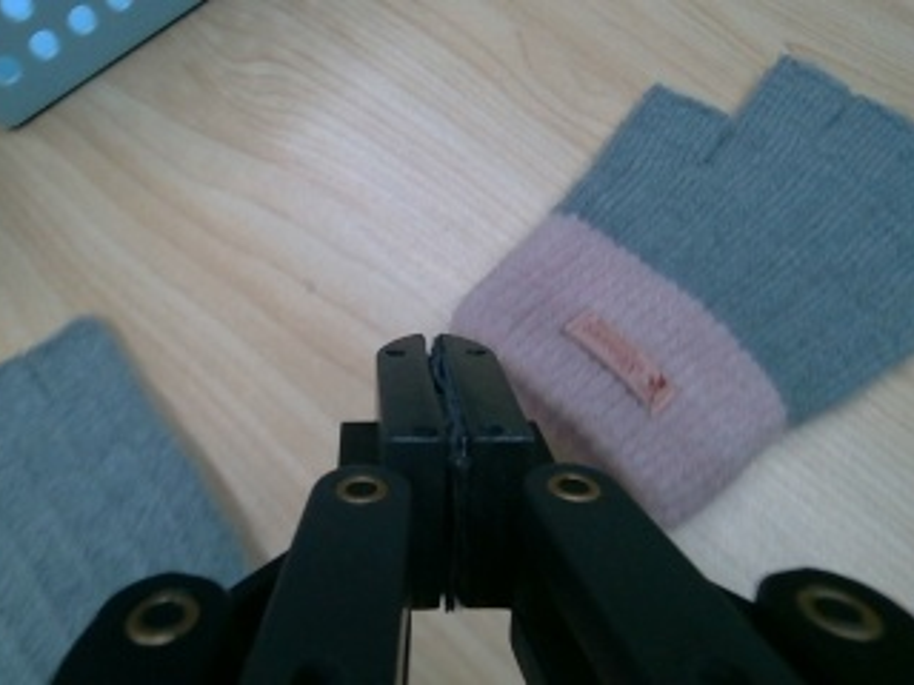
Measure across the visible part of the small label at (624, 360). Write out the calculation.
Physical span ≈ 3.0 cm
Edges: (579, 317), (668, 402)
Span in pixels = sqrt((668 - 579)^2 + (402 - 317)^2) = 123 px
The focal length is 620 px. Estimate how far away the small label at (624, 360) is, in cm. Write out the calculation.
Depth = focal length * physical span / span in pixels = 620 * 3.0 / 123 = 15.1 cm
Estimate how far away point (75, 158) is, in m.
0.214
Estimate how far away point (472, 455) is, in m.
0.075
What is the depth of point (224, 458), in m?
0.176
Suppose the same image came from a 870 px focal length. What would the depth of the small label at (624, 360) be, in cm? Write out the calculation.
Depth = focal length * physical span / span in pixels = 870 * 3.0 / 123 = 21.2 cm
